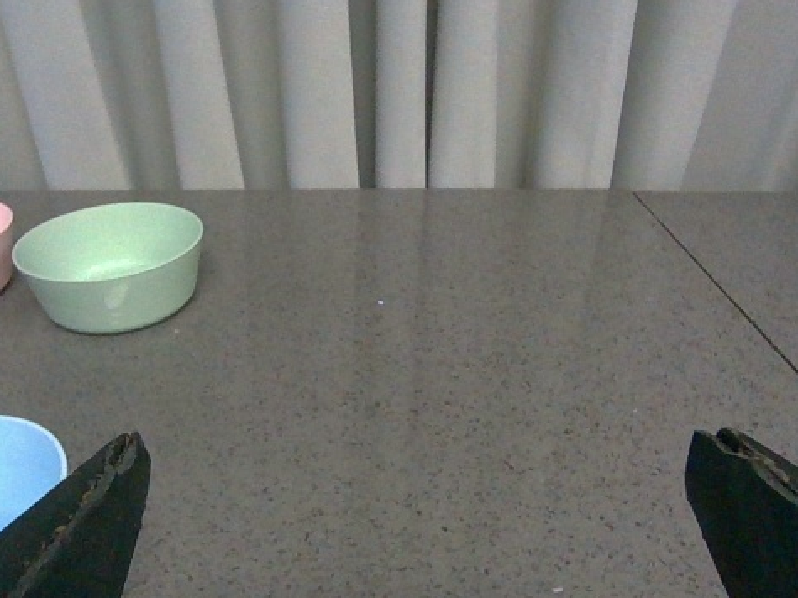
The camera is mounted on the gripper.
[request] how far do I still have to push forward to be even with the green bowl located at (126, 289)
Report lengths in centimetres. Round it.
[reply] Approximately 26 cm
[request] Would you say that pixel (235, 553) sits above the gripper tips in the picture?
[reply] No
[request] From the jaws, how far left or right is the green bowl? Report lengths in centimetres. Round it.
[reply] Left by 14 cm
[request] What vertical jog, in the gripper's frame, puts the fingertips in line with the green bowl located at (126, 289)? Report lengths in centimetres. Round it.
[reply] Down by 12 cm
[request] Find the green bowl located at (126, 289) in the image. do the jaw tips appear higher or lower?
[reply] Lower
